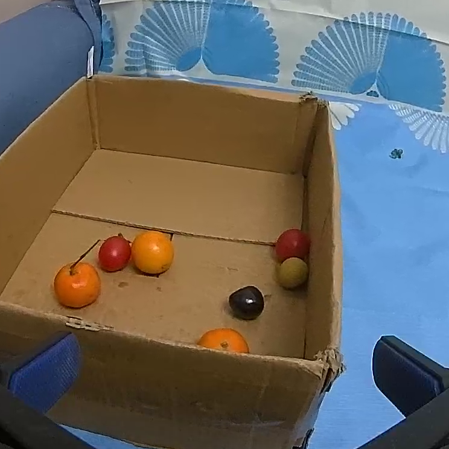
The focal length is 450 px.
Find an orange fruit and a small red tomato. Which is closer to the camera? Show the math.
Orange fruit: at (75, 280), depth ≈ 35.7 cm
Small red tomato: at (116, 250), depth ≈ 40.1 cm
Comparison: 35.7 < 40.1
Closer to the camera: orange fruit
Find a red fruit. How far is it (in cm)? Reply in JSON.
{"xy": [293, 242], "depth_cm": 41.6}
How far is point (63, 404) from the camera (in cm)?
29.3
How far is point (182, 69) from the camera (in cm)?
76.0
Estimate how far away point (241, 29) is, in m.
0.714
